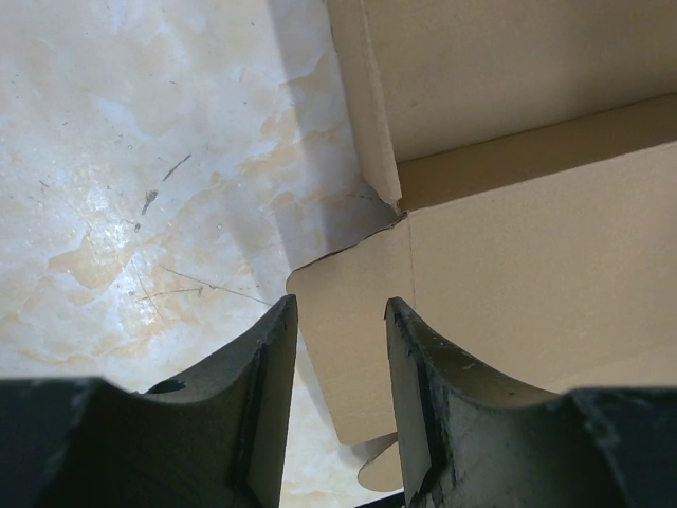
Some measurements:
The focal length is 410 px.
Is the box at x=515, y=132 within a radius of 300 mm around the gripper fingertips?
yes
